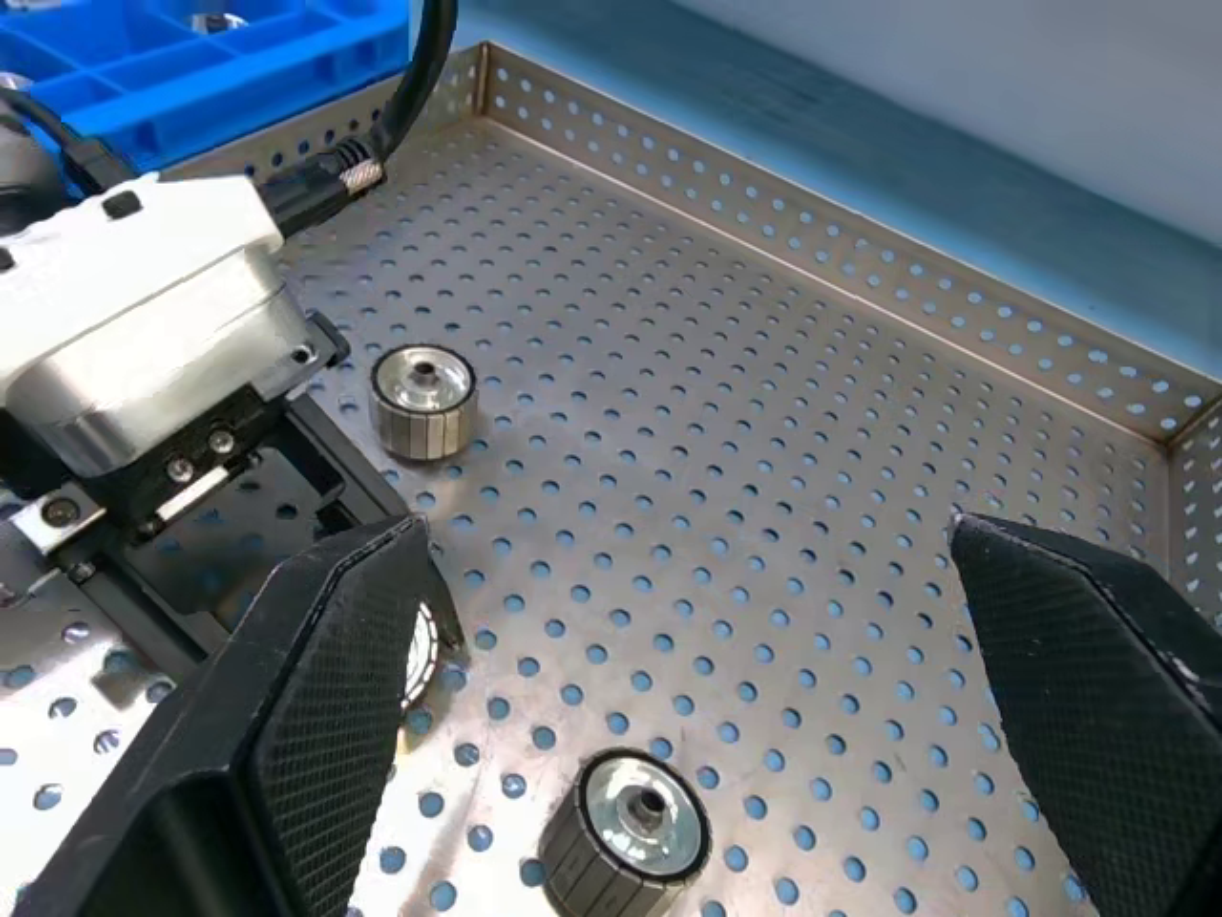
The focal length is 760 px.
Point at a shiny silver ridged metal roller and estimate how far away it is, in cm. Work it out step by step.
Location: (625, 845)
Endpoints: (545, 832), (709, 832)
Size in the image = 709 - 545 = 164 px
Physical size ≈ 4.1 cm
Distance = focal length · physical size / size in the image = 760 · 4.1 / 164 = 19.0 cm
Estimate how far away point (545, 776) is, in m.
0.21
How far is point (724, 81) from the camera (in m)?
0.50
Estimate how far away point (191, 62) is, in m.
0.33
